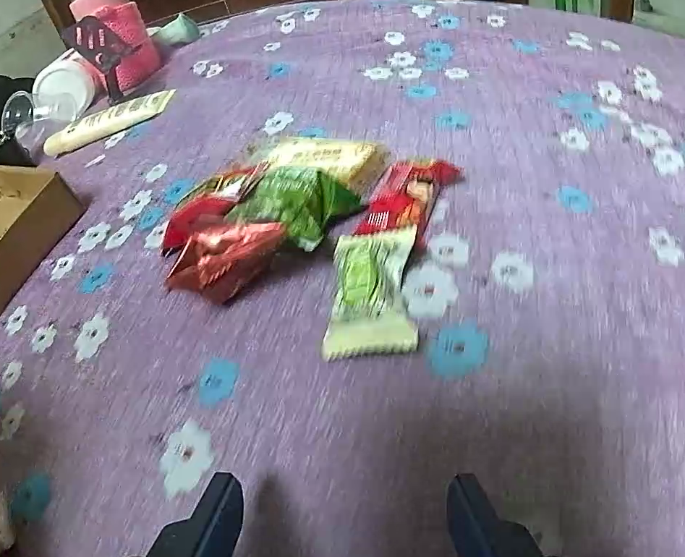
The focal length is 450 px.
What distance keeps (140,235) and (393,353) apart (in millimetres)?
169

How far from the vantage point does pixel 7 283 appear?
0.743 ft

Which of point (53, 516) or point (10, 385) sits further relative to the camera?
point (10, 385)

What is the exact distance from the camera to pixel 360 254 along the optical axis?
0.162 metres

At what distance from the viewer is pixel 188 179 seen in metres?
0.268

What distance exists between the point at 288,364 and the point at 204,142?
20.6 centimetres

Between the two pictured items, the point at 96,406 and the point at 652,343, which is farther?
the point at 96,406

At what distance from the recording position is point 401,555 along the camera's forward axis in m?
0.108

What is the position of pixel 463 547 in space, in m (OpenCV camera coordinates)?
(0.029, 0.062, 0.089)

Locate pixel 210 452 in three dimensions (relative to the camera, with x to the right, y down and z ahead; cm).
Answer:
(-4.7, 5.9, 14.2)

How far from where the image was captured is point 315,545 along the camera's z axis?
0.114 meters

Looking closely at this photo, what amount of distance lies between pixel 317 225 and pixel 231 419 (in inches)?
3.22

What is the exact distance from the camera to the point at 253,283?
193 mm

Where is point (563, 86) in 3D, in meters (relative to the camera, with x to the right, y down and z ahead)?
(0.149, -0.141, 0.263)

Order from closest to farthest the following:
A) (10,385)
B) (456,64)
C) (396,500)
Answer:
(396,500) → (10,385) → (456,64)

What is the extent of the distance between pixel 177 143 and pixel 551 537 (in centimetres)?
32.9

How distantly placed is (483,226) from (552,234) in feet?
0.101

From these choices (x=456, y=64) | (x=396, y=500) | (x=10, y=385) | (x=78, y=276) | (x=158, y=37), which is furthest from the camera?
(x=158, y=37)

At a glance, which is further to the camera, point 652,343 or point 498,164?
point 498,164

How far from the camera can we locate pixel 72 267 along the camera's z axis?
0.237 m

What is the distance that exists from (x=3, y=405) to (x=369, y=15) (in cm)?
44.7

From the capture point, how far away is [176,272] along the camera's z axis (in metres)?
0.165

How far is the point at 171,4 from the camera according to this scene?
1.053 meters
